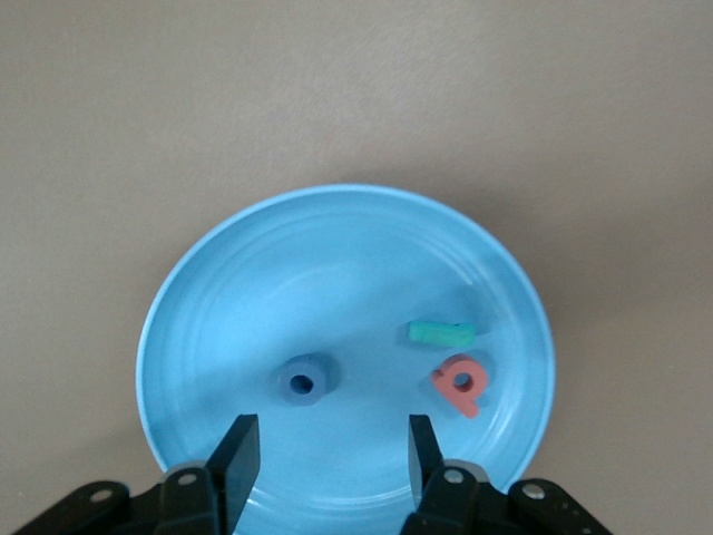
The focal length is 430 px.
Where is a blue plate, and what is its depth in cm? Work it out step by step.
Location: (325, 270)
Endpoints: (138, 360), (553, 360)
Apparent span = 553 − 138 = 415 px
True span ≈ 19.2 cm
Depth = focal length × true span ÷ apparent span = 430 × 19.2 ÷ 415 = 19.9 cm
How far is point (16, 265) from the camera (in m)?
0.21
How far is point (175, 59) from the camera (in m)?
0.19
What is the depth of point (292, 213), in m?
0.20
